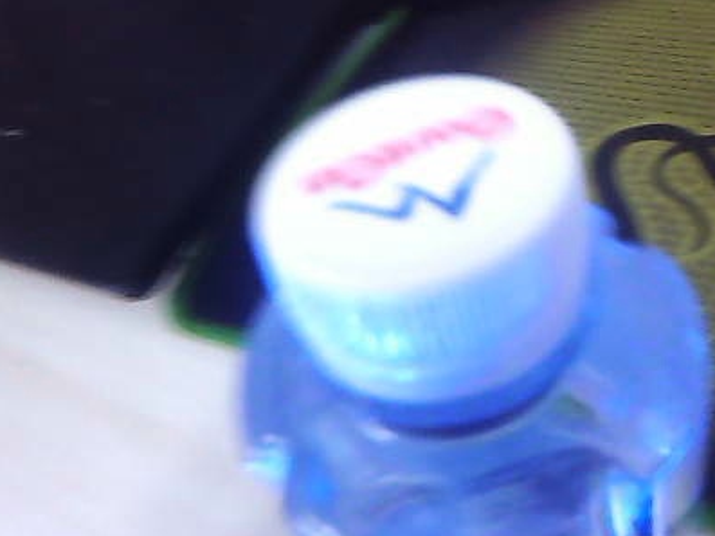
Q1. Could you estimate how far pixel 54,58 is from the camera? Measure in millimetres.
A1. 306 millimetres.

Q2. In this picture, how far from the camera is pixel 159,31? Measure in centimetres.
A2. 30.1 centimetres.

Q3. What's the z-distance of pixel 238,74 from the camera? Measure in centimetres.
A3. 27.2 centimetres.

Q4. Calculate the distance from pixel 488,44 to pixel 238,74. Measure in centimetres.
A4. 8.6 centimetres.

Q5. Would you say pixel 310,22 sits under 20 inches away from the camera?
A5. Yes.

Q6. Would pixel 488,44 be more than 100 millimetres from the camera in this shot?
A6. Yes.

